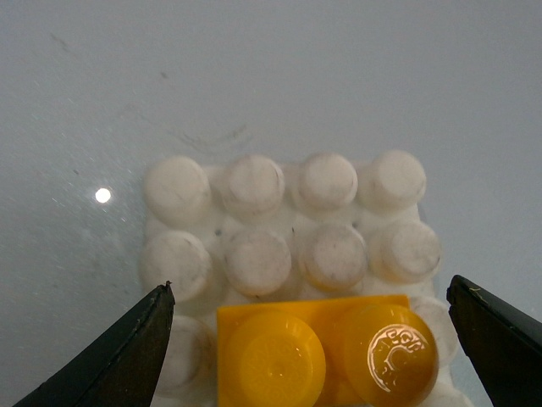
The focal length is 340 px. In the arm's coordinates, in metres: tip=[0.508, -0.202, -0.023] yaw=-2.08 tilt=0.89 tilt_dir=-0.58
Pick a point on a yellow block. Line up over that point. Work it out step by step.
Yellow block: at (326, 353)
Where the gripper would land: (282, 294)
Offset right in the picture: about 0.009 m
Offset up in the picture: about -0.020 m
Picture right, in the arm's axes = (cos(yaw), sin(yaw)) = (cos(-2.08), sin(-2.08)) = (-0.487, -0.873)
Picture up, in the arm's axes = (-sin(yaw), cos(yaw)) = (0.873, -0.487)
Move = offset right * picture right + offset up * picture up = 0.009 * (-0.487, -0.873) + (-0.020) * (0.873, -0.487) = (-0.022, 0.002) m
New position = tip + move = (0.508, -0.202) + (-0.022, 0.002) = (0.486, -0.200) m
Distance to move = sqrt((-0.022)^2 + 0.002^2) = 0.022 m
Lined up already (within 0.02 m)? 0.022 >= 0.02, so no
